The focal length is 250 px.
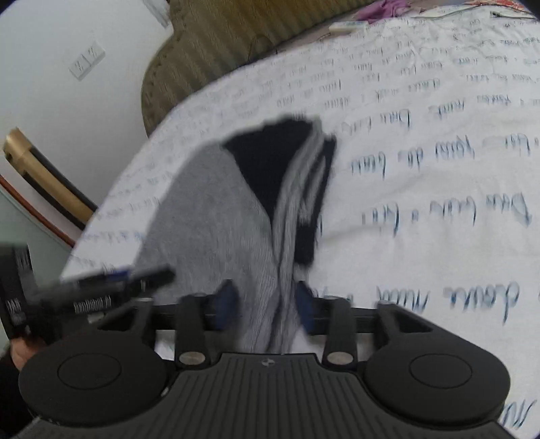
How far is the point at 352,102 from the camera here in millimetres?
286

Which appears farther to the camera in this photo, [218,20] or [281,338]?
[218,20]

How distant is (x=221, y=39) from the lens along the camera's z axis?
86.8 centimetres

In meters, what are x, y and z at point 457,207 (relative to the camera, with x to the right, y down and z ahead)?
(0.133, -0.014, 0.141)

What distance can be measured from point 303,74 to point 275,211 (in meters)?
0.387

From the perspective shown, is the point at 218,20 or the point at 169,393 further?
the point at 218,20

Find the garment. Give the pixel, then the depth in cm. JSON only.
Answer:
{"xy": [209, 209], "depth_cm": 23.5}

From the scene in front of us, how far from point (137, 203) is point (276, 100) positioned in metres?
0.328

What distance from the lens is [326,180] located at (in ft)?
0.733

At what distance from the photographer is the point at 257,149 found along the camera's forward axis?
260 millimetres

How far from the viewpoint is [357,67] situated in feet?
1.140

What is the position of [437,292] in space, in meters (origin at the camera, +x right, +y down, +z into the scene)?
(0.100, 0.038, 0.120)

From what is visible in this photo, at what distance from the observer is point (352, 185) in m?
0.205

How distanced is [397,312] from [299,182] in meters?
0.138

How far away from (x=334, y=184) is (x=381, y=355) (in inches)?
7.07

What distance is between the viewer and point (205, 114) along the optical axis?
58.8 centimetres

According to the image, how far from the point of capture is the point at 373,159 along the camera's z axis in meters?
0.210

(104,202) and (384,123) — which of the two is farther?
(104,202)
